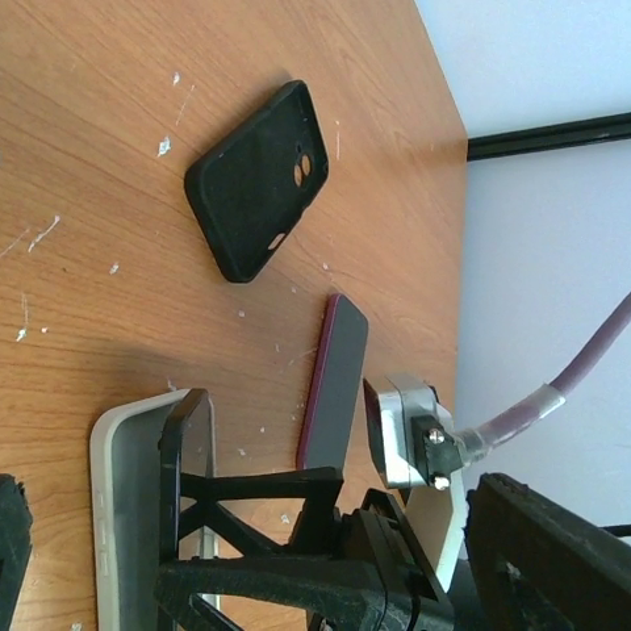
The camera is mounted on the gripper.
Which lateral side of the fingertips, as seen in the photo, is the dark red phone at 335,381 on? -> right
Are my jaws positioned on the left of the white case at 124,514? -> no
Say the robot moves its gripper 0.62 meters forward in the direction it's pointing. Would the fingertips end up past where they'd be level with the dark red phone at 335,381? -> yes
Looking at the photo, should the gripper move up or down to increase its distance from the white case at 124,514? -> up
